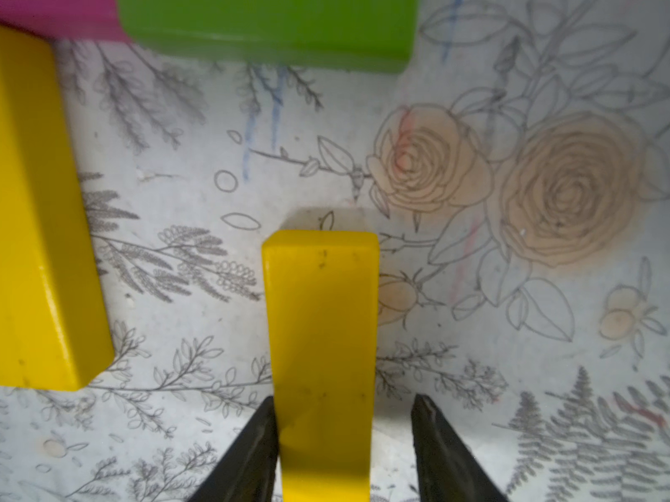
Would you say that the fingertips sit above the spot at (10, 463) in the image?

yes

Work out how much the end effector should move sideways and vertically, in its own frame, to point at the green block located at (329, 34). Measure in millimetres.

left: 4 mm, then up: 99 mm

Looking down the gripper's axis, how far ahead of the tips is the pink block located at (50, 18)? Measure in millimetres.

approximately 10 mm

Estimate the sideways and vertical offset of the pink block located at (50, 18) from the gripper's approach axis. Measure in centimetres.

left: 6.3 cm, then up: 10.2 cm

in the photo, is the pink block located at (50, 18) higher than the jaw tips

yes

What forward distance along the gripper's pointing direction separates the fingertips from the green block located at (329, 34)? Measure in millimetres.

approximately 7 mm

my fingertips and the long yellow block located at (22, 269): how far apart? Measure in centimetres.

approximately 10.1 cm

